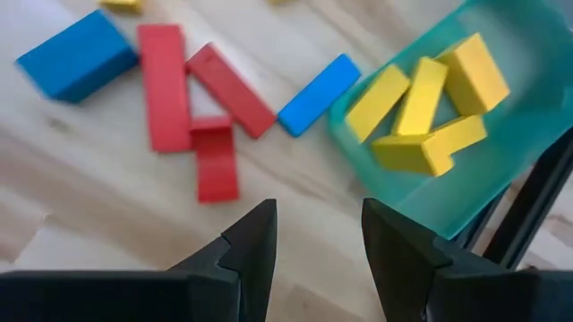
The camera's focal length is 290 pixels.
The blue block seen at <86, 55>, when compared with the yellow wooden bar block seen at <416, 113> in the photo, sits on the left.
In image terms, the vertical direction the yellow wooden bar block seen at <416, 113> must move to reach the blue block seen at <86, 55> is up.
